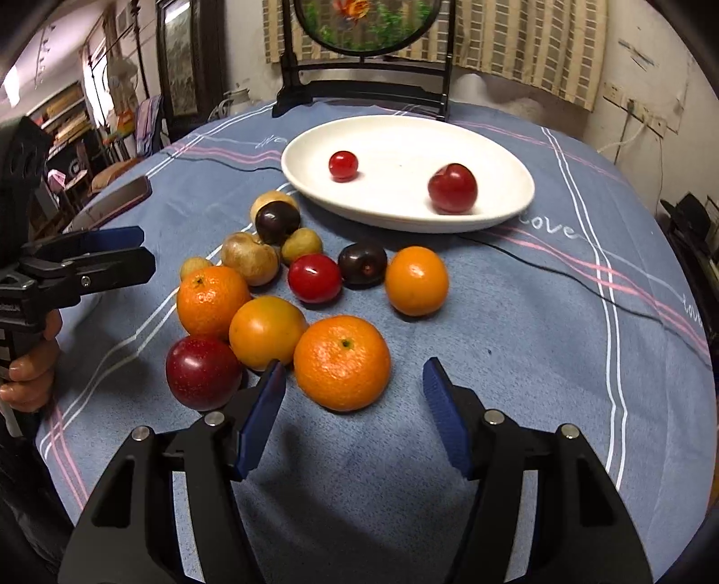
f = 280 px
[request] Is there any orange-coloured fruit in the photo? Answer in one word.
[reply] Yes
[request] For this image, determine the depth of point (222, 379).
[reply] Roughly 0.111 m.
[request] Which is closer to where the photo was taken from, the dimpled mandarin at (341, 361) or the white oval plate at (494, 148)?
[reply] The nearer one is the dimpled mandarin.
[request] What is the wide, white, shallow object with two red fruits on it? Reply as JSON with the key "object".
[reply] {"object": "plate"}
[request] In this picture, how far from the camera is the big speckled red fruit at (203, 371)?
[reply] That's 0.107 m.
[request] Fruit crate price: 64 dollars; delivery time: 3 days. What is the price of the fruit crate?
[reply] The fruit crate costs 64 dollars.
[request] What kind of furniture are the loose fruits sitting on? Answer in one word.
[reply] Table
